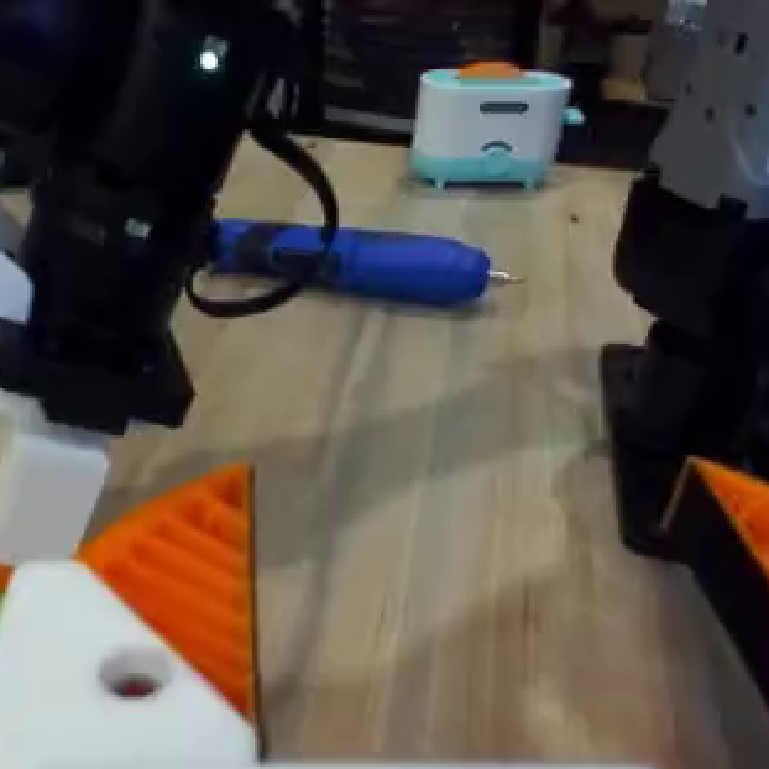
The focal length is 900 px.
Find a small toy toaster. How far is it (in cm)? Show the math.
Pixel: (495, 114)
Opposite edges: (497, 63), (497, 181)
Span in pixels = 181 - 63 = 118 px
True span: about 10.6 cm
Distance = focal length * true span / span in pixels = 900 * 10.6 / 118 = 80.8 cm
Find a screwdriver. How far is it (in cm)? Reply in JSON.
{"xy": [424, 270], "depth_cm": 61.8}
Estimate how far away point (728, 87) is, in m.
0.377
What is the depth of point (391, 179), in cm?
85.7
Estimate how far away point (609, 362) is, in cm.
56.5
